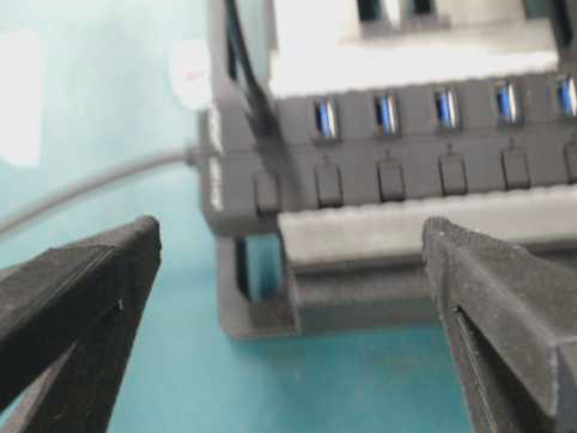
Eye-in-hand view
Q1. I'd like the distance from the camera to the USB at (257,111). Give it in cm.
A1. around 24.8 cm

Q2. I'd like the distance from the camera to the point at (18,146). Give it in cm.
A2. around 33.9 cm

Q3. I'd like the distance from the camera to the point at (532,170). Give it in cm.
A3. around 25.3 cm

Q4. I'd like the distance from the camera to the point at (439,353). Give it in cm.
A4. around 29.0 cm

